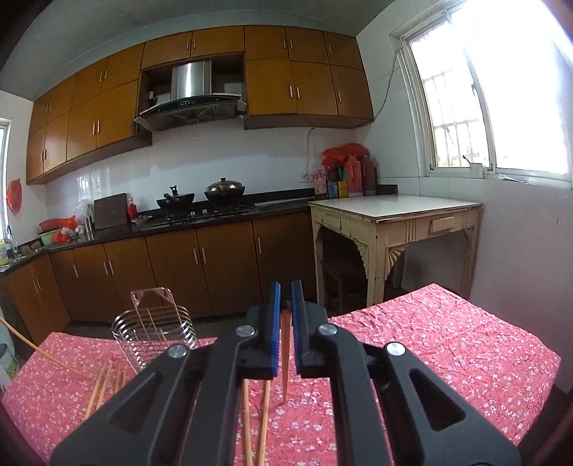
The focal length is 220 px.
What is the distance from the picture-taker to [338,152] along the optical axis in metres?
1.835

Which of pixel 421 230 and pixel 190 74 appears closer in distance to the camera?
pixel 421 230

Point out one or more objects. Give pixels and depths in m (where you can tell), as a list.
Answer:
- cream side table (394, 215): 0.701 m
- wire utensil holder (154, 330)
- cloth (448, 344): 0.304 m

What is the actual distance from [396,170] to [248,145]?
4.180ft

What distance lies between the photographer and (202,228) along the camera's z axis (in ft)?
4.334

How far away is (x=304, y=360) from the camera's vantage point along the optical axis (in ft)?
0.221

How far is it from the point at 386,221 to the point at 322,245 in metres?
0.749

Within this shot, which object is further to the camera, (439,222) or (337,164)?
(337,164)

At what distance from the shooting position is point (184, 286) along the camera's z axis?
53.61 inches

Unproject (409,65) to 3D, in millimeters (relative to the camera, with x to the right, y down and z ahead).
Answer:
(933, -1278, 1095)

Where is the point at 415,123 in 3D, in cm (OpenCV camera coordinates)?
(93.6, -79.7, 123.5)

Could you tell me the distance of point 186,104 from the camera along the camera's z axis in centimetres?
124.6

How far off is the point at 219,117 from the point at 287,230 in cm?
114.7

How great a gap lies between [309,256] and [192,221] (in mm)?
828

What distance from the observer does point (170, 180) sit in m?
1.695

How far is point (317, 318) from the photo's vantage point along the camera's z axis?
0.293ft

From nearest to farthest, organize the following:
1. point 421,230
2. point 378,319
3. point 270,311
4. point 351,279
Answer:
1. point 270,311
2. point 378,319
3. point 421,230
4. point 351,279

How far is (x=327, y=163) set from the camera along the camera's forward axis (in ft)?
6.195
